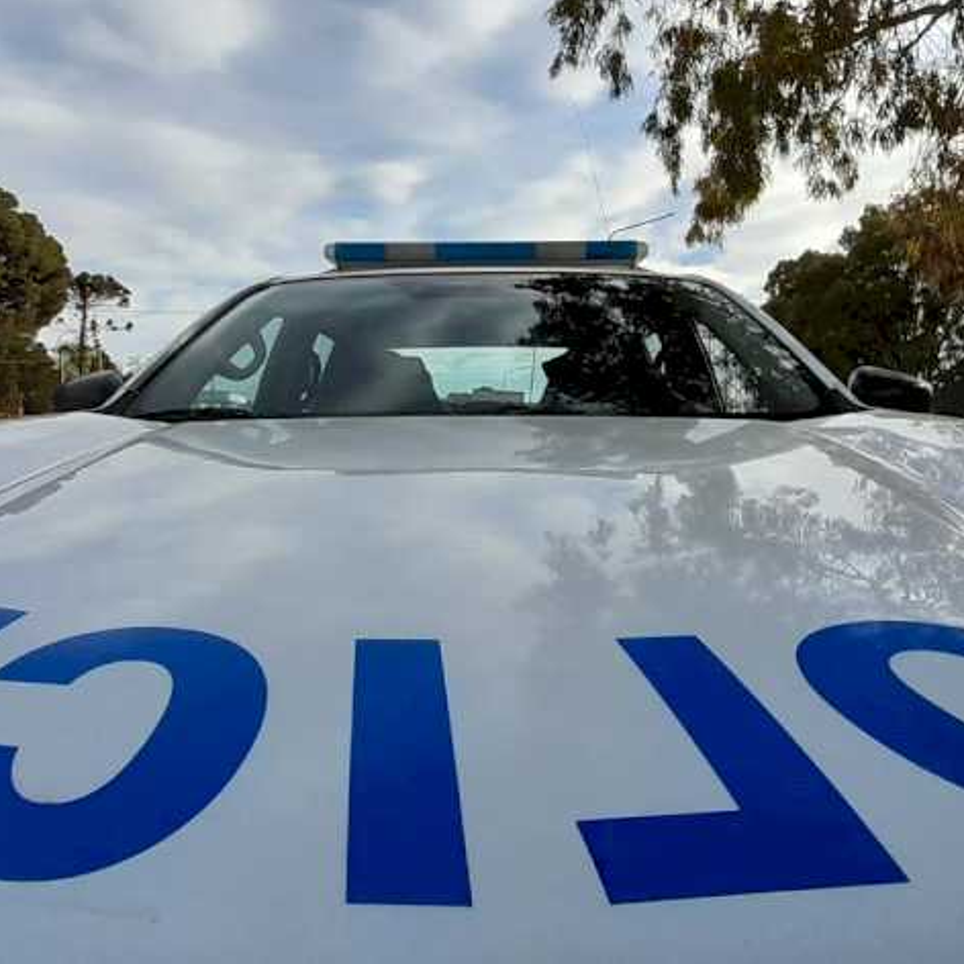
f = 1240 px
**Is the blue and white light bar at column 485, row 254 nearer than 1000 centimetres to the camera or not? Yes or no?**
Yes

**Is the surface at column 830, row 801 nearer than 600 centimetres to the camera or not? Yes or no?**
Yes

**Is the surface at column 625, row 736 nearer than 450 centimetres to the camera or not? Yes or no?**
Yes

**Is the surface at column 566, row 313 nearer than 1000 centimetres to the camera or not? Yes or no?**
Yes

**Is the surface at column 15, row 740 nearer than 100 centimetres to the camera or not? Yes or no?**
No

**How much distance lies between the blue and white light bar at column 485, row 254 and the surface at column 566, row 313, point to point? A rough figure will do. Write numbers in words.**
Sixty centimetres

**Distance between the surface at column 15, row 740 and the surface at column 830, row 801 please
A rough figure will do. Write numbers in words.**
One hundred eighty-six centimetres

